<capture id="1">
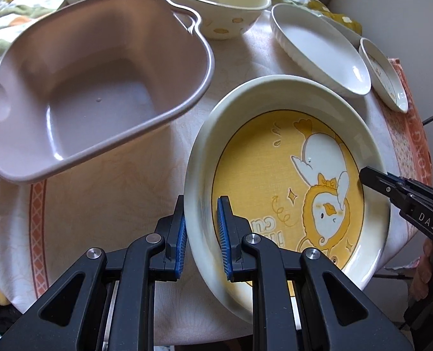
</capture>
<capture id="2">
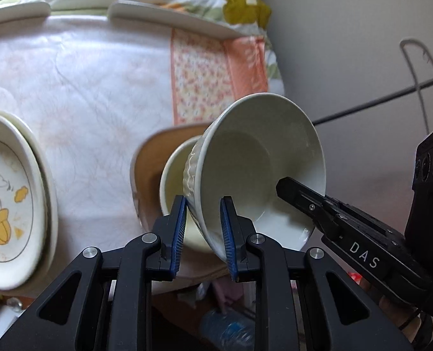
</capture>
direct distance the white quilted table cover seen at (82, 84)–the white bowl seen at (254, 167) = 21 centimeters
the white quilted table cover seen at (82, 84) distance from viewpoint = 17 centimeters
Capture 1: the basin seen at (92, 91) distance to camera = 13 centimeters
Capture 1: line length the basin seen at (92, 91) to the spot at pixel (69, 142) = 5 centimeters
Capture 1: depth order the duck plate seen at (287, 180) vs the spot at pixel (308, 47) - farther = the spot at pixel (308, 47)
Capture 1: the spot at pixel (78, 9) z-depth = 9 centimeters
